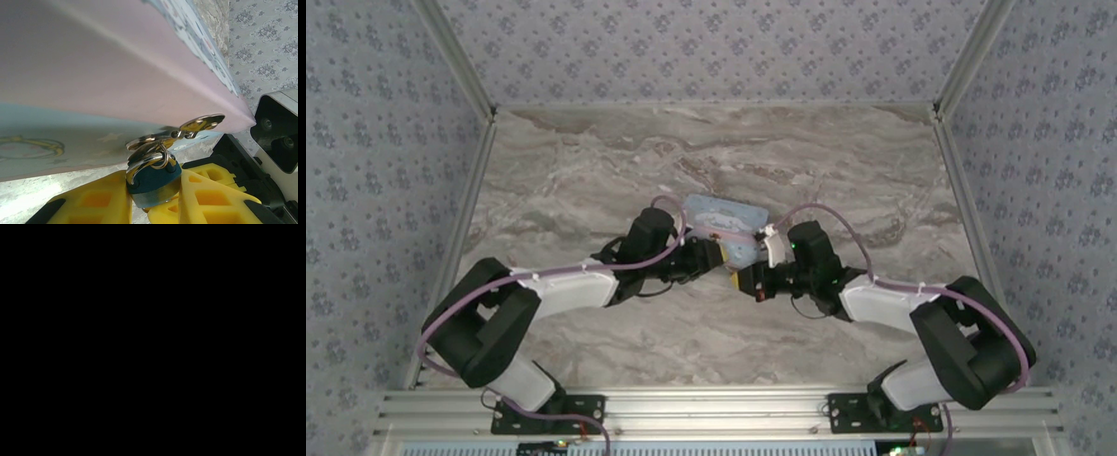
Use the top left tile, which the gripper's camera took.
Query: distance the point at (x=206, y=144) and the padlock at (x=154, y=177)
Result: approx. 14.5 inches
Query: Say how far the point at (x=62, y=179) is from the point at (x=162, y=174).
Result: approx. 4.0 inches
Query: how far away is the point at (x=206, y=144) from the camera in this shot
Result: approx. 16.6 inches
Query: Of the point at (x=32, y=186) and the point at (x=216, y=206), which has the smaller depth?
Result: the point at (x=216, y=206)
